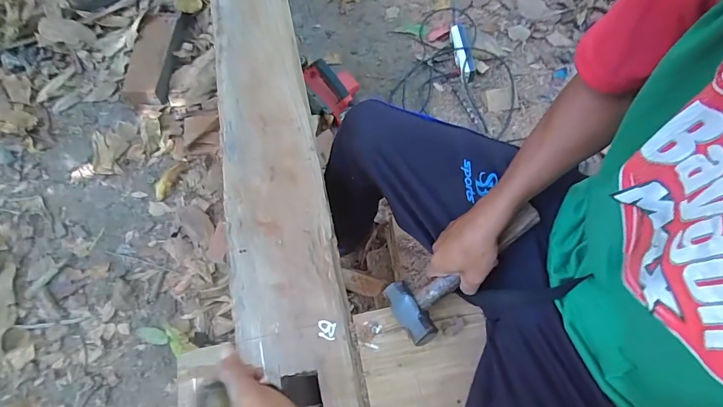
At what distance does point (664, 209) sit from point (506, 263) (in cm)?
22.5

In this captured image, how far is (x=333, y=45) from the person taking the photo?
48.57 inches

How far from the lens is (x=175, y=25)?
4.032 feet

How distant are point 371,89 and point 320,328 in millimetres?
809

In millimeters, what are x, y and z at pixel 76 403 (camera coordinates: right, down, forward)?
(-613, 430, 830)

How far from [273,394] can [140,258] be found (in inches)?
30.53

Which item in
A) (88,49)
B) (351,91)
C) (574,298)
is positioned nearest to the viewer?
(574,298)

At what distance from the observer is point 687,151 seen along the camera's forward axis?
0.247 m

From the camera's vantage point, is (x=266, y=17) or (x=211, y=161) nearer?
(x=266, y=17)

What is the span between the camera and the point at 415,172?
0.548 meters

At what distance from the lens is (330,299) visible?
566mm

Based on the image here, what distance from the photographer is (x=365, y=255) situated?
0.940 m

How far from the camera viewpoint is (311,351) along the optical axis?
534 mm

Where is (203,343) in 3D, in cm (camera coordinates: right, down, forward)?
(-35.7, 31.6, 87.3)

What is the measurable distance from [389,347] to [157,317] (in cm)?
63.6

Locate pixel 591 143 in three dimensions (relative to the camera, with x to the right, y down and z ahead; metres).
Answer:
(0.247, -0.064, 0.413)

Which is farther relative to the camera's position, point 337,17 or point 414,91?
point 337,17

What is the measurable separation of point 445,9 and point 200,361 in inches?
48.72

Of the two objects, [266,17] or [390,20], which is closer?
[266,17]

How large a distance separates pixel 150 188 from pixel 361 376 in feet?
2.672

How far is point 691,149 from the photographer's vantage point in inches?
9.64

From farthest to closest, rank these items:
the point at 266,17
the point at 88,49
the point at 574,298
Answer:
the point at 88,49 → the point at 266,17 → the point at 574,298

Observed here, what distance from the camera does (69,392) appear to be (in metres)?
0.836
